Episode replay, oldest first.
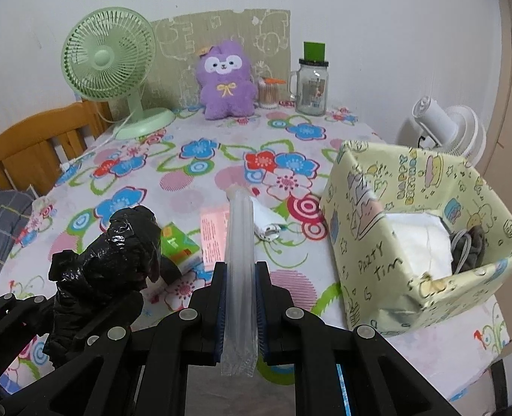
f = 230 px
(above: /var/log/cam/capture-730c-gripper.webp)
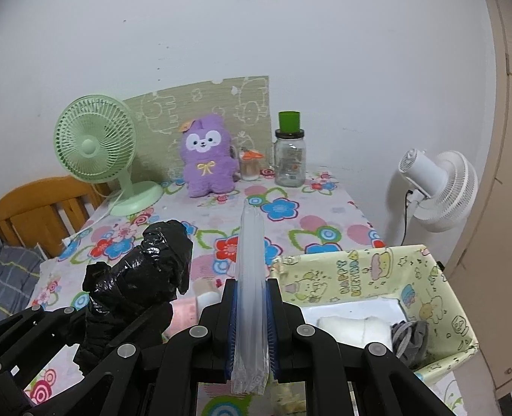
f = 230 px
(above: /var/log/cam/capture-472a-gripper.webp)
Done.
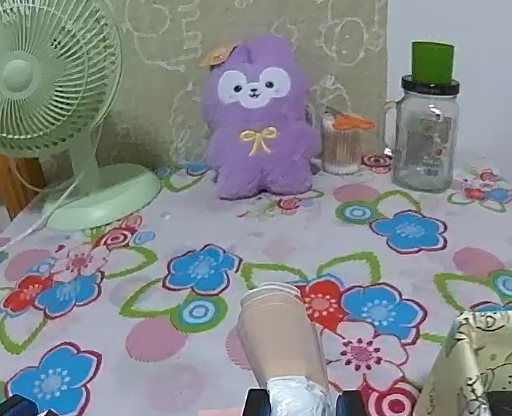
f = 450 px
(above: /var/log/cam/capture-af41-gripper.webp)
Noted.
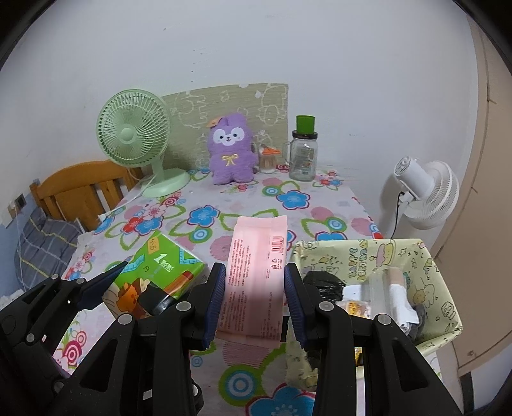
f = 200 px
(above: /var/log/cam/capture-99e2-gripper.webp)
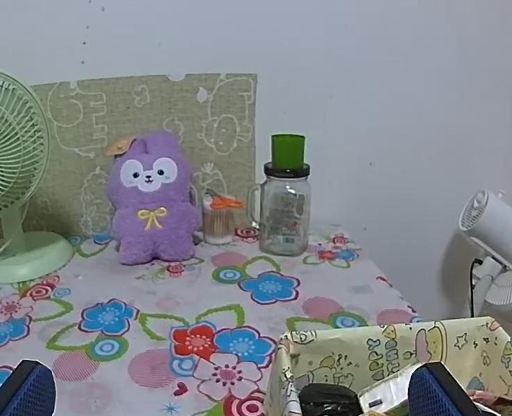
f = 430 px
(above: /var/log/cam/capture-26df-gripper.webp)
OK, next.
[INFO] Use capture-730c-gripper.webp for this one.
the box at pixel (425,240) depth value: 7 inches
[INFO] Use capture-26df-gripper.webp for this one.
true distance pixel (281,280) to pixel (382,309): 6 inches
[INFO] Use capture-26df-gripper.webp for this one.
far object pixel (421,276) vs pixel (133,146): Pixel (421,276)
